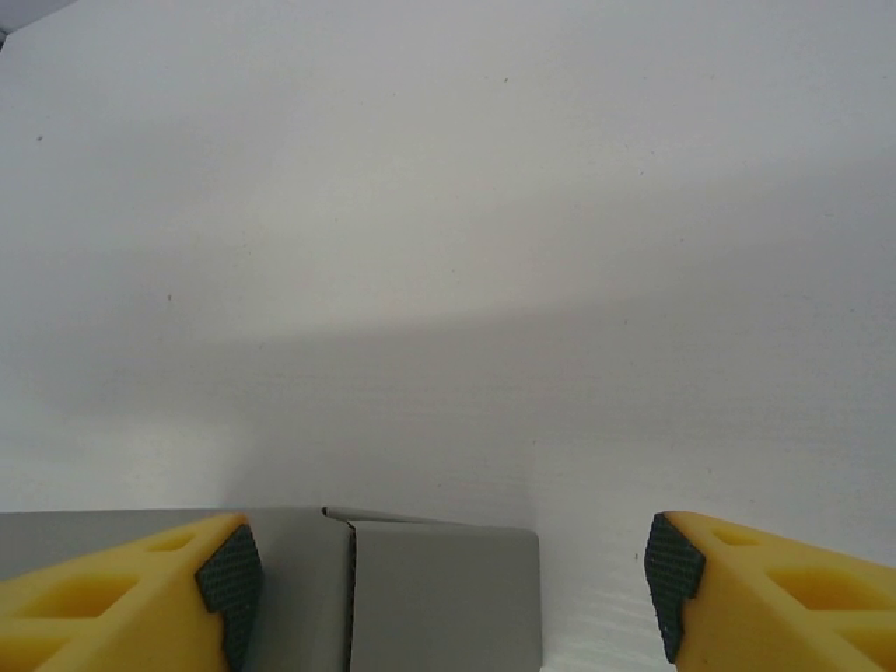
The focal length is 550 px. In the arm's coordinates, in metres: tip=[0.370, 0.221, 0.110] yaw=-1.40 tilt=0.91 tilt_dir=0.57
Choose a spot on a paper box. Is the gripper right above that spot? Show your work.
Paper box: at (434, 595)
Where the gripper would land: (588, 540)
Gap right in the picture: about -0.015 m
Gap up in the picture: about -0.011 m
Picture right, in the arm's axes = (cos(yaw), sin(yaw)) = (cos(-1.40), sin(-1.40)) = (0.170, -0.985)
Picture up, in the arm's axes = (-sin(yaw), cos(yaw)) = (0.985, 0.170)
Move = gap right * picture right + gap up * picture up = -0.015 * (0.170, -0.985) + (-0.011) * (0.985, 0.170) = (-0.013, 0.013) m
New position = tip + move = (0.370, 0.221) + (-0.013, 0.013) = (0.357, 0.234) m
Length of the move = sqrt((-0.013)^2 + 0.013^2) = 0.018 m
Lined up (within 0.02 m)? 0.018 < 0.02, so yes
